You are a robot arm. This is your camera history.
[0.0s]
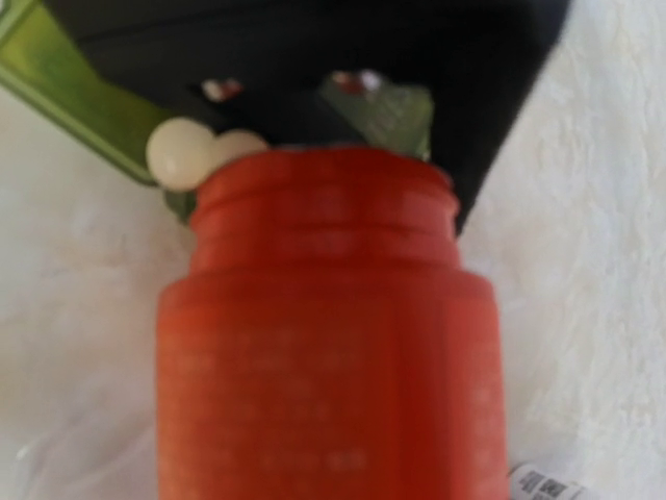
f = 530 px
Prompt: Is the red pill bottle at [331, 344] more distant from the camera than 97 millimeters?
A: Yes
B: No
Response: B

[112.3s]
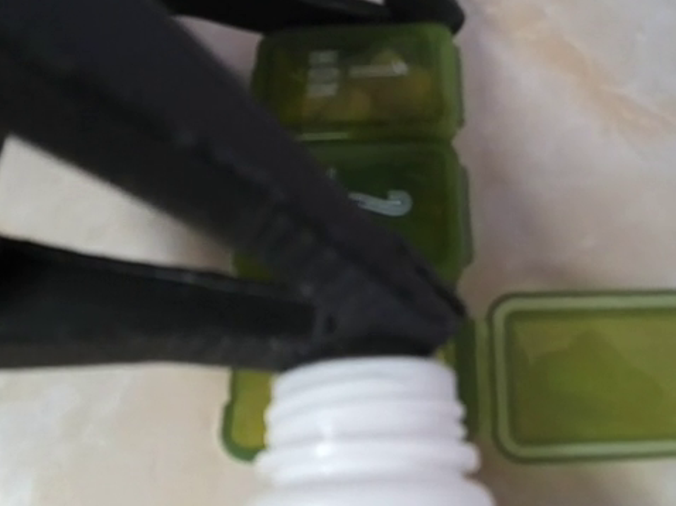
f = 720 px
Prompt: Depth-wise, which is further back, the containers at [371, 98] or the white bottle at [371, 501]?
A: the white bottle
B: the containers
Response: B

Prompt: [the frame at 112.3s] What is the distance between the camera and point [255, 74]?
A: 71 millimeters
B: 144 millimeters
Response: B

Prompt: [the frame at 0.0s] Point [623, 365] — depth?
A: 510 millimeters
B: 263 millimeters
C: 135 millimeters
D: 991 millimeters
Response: B

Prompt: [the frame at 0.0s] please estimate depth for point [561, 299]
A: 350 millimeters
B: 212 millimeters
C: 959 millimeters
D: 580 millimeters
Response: B

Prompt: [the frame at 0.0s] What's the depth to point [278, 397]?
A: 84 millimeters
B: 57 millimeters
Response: B

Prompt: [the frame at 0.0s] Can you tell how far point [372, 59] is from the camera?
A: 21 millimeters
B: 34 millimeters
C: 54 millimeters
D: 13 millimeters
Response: C

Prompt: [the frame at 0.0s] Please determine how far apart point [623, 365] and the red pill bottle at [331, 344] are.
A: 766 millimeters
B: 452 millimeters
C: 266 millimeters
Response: C

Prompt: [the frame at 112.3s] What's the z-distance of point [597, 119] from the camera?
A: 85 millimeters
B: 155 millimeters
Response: B

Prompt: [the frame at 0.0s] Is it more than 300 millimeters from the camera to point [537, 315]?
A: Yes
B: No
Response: B

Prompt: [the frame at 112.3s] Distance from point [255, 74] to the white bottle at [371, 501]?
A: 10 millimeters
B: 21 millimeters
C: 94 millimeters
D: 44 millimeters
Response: C

